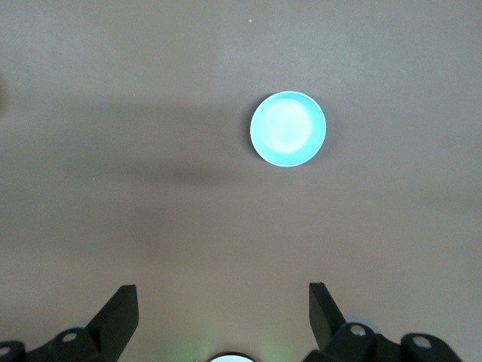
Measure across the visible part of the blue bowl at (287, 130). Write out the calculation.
Real size ≈ 12.2 cm
Edges: (249, 129), (326, 129)
Size in the image = 326 − 249 = 77 px
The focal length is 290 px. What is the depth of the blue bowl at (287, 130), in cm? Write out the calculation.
Distance from the camera = focal length × real size / size in the image = 290 × 12.2 / 77 = 45.9 cm
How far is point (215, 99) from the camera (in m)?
0.489
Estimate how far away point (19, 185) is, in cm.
55.1
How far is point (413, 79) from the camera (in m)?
0.468
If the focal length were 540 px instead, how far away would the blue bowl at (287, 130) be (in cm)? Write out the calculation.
Distance from the camera = focal length × real size / size in the image = 540 × 12.2 / 77 = 85.6 cm
